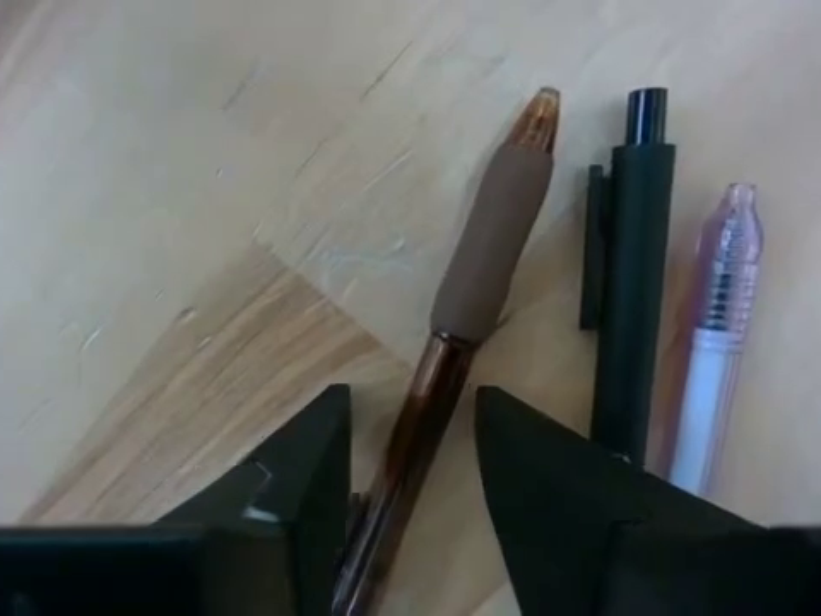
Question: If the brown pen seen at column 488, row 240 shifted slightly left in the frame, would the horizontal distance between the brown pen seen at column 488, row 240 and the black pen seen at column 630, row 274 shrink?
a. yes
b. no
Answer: b. no

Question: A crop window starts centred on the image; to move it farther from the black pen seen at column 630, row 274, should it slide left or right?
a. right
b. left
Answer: b. left

